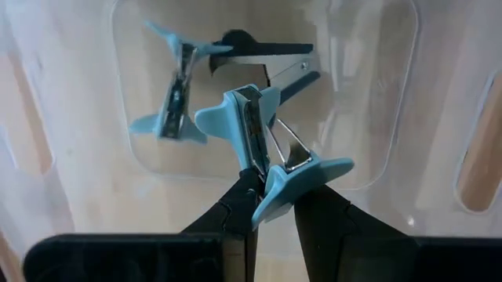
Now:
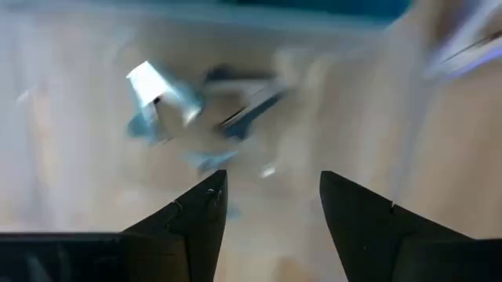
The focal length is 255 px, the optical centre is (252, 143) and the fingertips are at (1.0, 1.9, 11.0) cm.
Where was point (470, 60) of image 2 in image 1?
out of view
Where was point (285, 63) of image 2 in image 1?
[319, 29]
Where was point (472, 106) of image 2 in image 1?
out of view
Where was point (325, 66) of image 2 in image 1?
[378, 24]
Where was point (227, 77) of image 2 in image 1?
[243, 46]
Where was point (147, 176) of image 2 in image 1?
[162, 166]
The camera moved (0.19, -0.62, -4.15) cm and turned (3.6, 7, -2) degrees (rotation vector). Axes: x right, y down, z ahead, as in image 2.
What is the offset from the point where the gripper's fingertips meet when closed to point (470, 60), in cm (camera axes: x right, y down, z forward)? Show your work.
In image 1: out of view, so can't triangulate
Depth ≈ 16.8 cm
Right of the camera = (x - centre x) * depth / focal length = (470 - 252) * 16.8 / 255 = 14.4 cm
Down from the camera = (y - centre y) * depth / focal length = (60 - 143) * 16.8 / 255 = -5.5 cm
From the fingertips = (right, down, depth) - fingertips = (14.4, -5.5, 16.8) - (1.0, 1.9, 11.0) = (13.4, -7.4, 5.8) cm
Between the fingers? no
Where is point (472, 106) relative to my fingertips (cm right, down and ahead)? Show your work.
In image 1: out of view, so can't triangulate
Depth ≈ 19.1 cm
Right of the camera ≈ 16.7 cm
Down from the camera ≈ -2.8 cm
From the fingertips = (right, down, depth) - fingertips = (16.7, -2.8, 19.1) - (1.0, 1.9, 11.0) = (15.7, -4.7, 8.1) cm
Between the fingers? no
